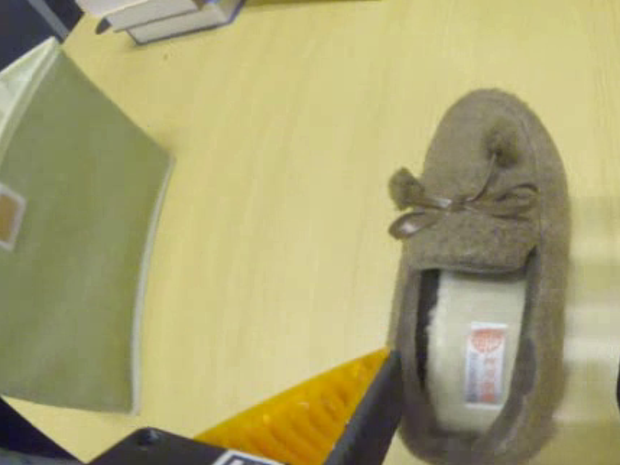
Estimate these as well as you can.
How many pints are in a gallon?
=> Eight pints
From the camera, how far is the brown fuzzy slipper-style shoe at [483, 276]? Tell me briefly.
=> Roughly 19.9 cm.
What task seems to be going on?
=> The gripper seems to be reaching for a shoe on the table.
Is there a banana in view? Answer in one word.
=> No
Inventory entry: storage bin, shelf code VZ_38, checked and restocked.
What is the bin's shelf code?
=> The bin's shelf code is VZ_38.
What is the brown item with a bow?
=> A fuzzy slipper-style shoe
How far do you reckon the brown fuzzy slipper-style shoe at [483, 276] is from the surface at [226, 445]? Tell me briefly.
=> About 14.2 cm apart.
